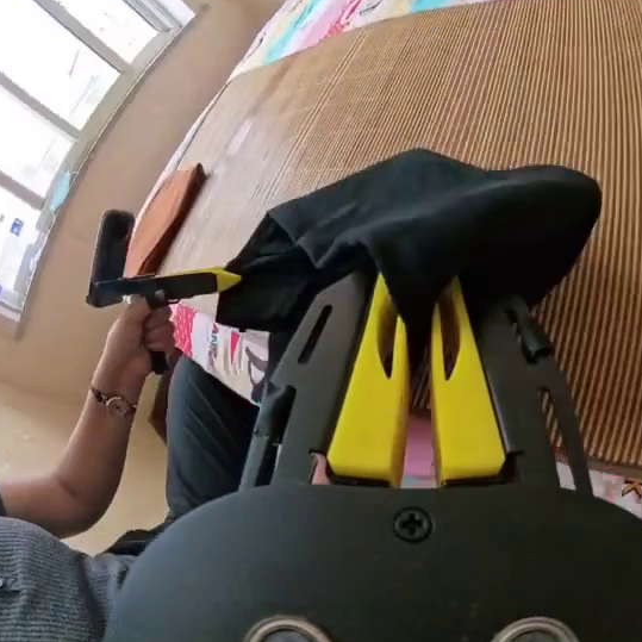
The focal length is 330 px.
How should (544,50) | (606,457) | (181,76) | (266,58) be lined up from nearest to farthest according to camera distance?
(606,457)
(544,50)
(266,58)
(181,76)

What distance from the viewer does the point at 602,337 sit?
22.5cm

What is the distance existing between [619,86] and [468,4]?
1.406 ft

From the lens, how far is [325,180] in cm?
51.6

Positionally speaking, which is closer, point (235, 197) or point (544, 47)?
point (544, 47)

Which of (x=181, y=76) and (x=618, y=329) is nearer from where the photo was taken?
(x=618, y=329)

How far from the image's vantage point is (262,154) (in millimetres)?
684

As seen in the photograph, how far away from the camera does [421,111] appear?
0.429 m

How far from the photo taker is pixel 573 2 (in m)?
0.281

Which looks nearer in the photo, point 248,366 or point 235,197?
point 248,366

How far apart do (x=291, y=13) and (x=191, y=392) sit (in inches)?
57.93

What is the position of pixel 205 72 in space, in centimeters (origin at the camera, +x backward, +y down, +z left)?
(-142.7, -125.1, 69.7)

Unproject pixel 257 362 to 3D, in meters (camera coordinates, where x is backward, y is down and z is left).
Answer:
(-0.472, 0.058, 0.089)

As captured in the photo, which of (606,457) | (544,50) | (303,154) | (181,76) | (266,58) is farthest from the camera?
(181,76)

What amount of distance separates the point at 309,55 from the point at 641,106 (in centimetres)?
84.0

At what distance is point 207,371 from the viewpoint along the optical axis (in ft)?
1.832

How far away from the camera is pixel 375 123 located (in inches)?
19.03

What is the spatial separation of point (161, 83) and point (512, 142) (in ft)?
5.791

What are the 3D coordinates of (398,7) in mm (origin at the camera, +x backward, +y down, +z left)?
(-576, -775, -144)

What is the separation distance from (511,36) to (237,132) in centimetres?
71.6

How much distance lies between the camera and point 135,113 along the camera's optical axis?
1339 millimetres

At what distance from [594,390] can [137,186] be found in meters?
1.845

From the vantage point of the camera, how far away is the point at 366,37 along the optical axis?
60.4 cm
